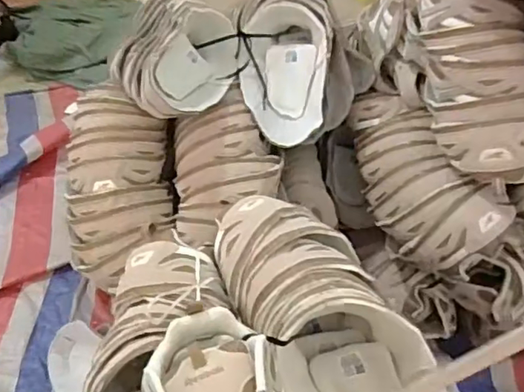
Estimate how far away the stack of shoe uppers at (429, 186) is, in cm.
86.0
